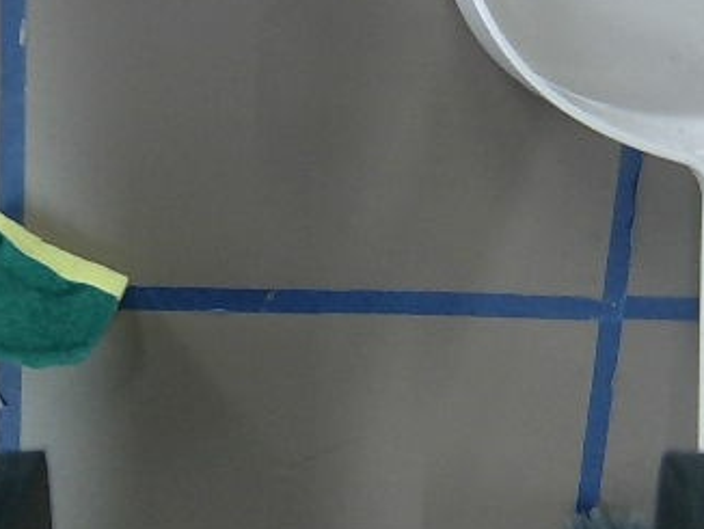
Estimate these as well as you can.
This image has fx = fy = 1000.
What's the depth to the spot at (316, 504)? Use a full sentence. From the look of it, the spot at (316, 504) is 40.7 centimetres from the camera.
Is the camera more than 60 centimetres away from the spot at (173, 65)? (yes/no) No
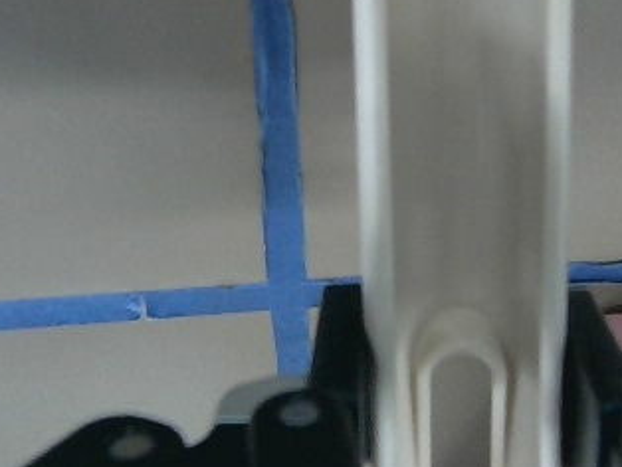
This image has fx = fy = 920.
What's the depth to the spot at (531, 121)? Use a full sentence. From the look of it, the spot at (531, 121) is 14.3 centimetres from the camera.
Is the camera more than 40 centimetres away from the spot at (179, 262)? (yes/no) No
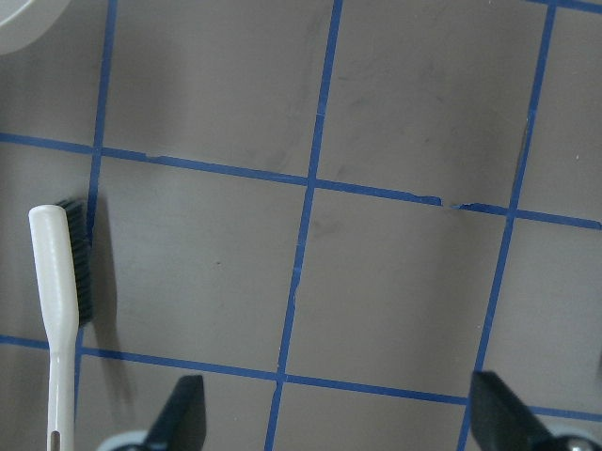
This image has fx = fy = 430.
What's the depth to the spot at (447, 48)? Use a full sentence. From the look of it, the spot at (447, 48) is 48.1 centimetres from the camera.
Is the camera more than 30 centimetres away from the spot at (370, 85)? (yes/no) Yes
